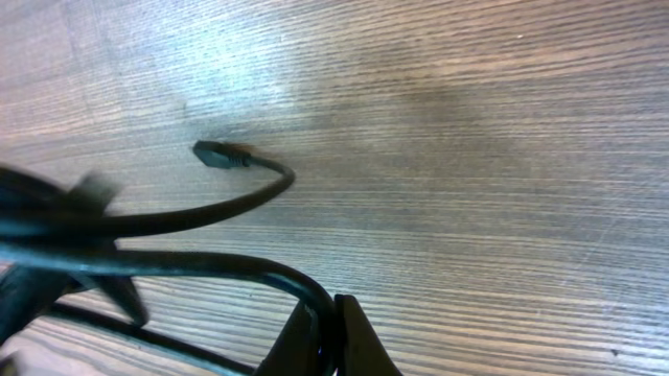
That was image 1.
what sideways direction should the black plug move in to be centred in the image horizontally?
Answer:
right
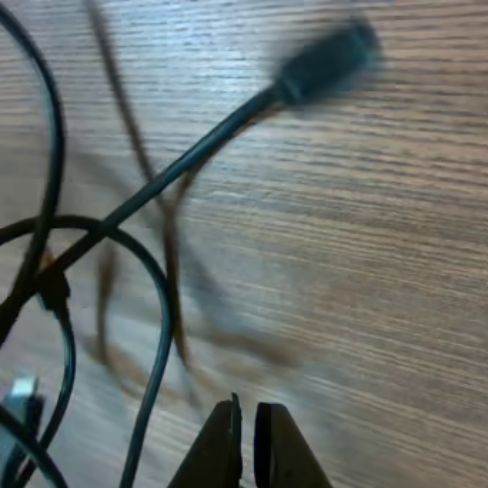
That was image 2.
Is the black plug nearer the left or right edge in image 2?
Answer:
right
